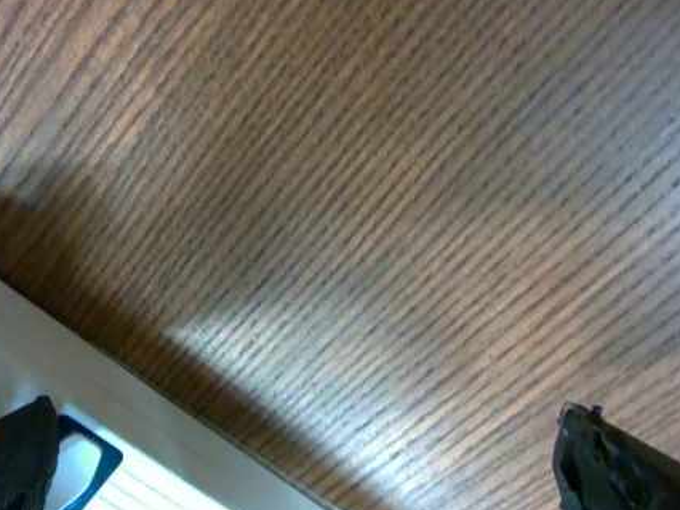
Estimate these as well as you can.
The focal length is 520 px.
Q1. From where this photo was taken, how far away is the point at (679, 326)?
A1. 0.111 m

Q2. The point at (543, 304) — depth?
A2. 0.109 m

Q3. Estimate depth: the point at (282, 93).
A3. 0.092 m

Q4. What's the distance to the point at (615, 459) from the camera position?
A4. 0.081 m

Q5. Find the distance between the point at (564, 157) and the camera.
A5. 0.097 m

Q6. please estimate depth for the point at (608, 395)
A6. 0.117 m

Q7. Compute the depth of the point at (199, 42) in camera coordinates.
A7. 0.089 m

Q8. Length of the straight line joining the point at (282, 93) and the point at (564, 157)?
A8. 0.053 m

